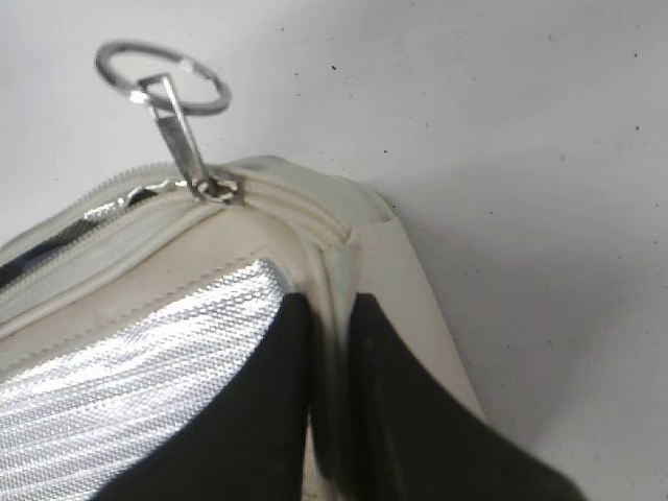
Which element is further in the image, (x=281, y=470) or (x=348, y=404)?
(x=348, y=404)

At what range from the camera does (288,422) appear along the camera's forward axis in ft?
0.238

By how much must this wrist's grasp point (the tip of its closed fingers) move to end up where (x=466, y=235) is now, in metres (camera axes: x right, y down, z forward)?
(0.056, -0.024, 0.094)

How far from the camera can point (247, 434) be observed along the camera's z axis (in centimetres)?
6.8

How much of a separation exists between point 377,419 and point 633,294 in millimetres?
170

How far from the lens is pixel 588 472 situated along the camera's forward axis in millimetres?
211

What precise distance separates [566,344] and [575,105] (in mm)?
95

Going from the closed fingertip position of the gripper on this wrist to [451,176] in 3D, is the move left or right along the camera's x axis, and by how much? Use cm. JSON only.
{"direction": "right", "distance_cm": 4.9}

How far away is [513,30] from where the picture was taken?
20.5cm

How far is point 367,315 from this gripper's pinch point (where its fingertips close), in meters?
0.019

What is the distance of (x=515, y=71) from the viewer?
0.206 metres

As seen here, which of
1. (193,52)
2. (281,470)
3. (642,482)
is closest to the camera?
(281,470)

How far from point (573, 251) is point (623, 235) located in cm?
1.9

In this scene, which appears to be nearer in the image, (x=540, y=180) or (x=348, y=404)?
(x=348, y=404)

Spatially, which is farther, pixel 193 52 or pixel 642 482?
pixel 193 52

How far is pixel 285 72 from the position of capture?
0.748 ft

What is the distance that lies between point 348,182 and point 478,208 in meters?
0.056

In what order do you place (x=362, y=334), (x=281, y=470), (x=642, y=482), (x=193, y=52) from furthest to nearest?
(x=193, y=52), (x=642, y=482), (x=362, y=334), (x=281, y=470)

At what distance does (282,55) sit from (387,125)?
2.25 inches

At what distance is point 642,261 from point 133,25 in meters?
0.245

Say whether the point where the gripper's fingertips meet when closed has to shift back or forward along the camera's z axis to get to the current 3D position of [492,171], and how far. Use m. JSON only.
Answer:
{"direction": "forward", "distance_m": 0.090}

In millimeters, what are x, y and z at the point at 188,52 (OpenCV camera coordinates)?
(-69, -83, 239)

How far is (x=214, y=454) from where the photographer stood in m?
0.064

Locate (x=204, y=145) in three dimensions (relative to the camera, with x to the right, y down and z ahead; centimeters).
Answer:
(-6.2, -4.0, 24.0)

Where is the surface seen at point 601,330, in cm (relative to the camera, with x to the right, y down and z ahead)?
(10.6, 3.9, 20.6)

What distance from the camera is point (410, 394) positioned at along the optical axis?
0.079m

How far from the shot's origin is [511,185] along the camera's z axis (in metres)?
0.209
